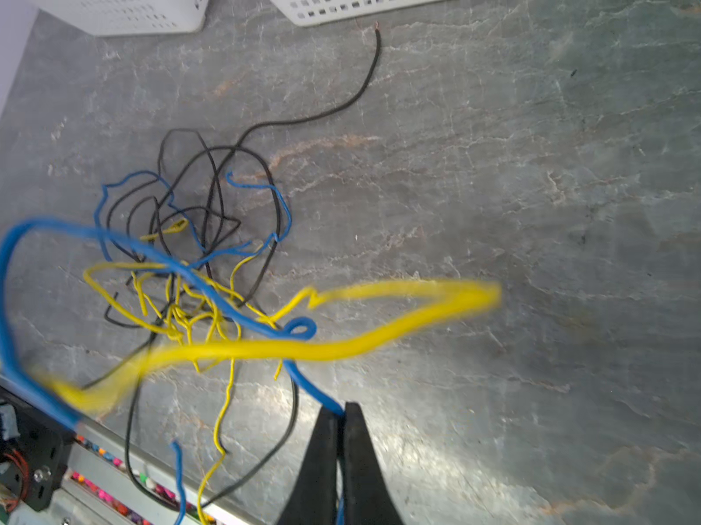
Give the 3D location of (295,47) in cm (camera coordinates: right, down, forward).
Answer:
(-5.4, -20.0, 28.4)

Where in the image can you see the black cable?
(378, 53)

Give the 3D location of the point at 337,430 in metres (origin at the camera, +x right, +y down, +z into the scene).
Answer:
(-0.004, 0.043, 0.082)

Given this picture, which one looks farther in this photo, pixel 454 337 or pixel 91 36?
pixel 91 36

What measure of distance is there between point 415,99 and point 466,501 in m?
0.274

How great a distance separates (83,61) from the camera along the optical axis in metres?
0.382

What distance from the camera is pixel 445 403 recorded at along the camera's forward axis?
0.679ft

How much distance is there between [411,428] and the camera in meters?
0.210

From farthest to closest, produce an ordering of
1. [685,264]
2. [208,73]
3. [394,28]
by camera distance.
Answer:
[208,73], [394,28], [685,264]

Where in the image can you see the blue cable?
(304, 379)

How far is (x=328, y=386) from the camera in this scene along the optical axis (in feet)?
0.752

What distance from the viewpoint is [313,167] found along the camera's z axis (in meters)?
0.260

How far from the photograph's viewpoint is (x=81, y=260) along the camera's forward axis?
326 millimetres

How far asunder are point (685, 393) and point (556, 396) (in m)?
0.063

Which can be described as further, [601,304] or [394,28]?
[394,28]

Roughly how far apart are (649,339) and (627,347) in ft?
0.040

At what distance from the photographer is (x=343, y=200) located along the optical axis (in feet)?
0.813

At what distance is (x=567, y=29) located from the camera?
0.219 meters

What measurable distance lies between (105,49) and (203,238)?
12.65 inches
